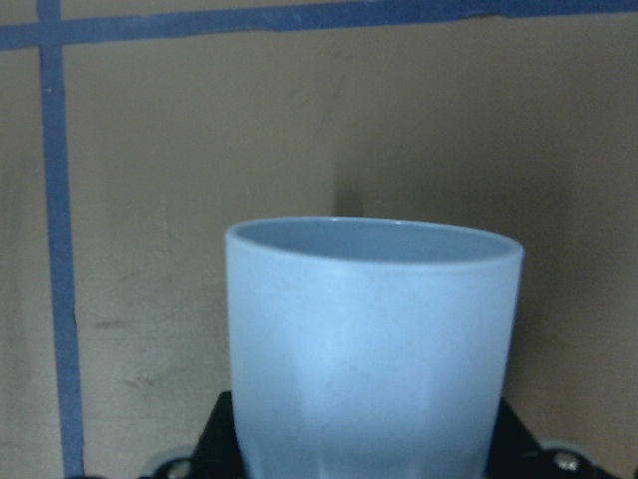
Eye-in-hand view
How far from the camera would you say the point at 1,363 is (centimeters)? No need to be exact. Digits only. 19
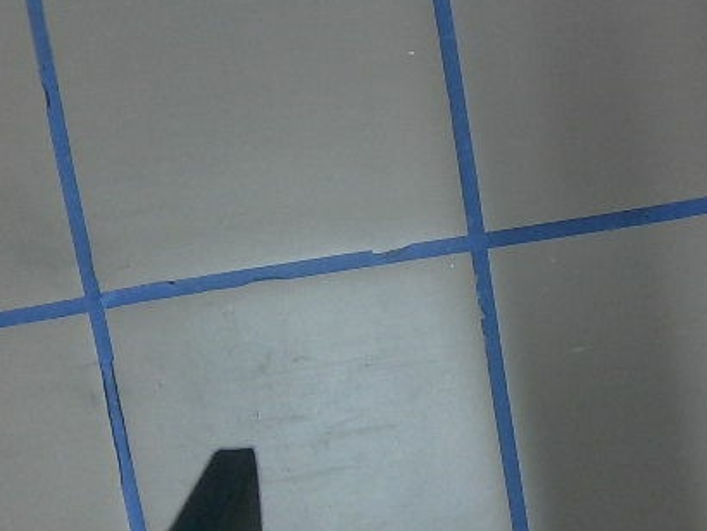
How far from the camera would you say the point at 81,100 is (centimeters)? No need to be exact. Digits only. 50
